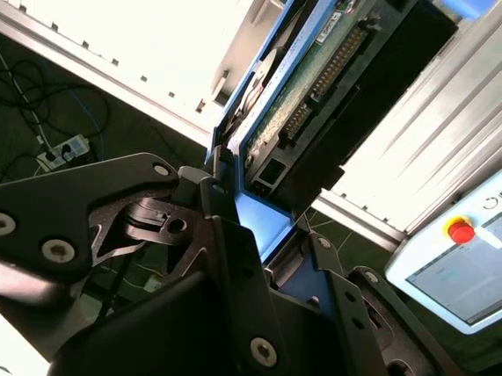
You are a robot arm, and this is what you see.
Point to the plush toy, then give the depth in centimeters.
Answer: Not visible.
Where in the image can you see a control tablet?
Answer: [458, 263]
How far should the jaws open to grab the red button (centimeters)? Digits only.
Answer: 3.3
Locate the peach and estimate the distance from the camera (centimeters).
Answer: Not found.
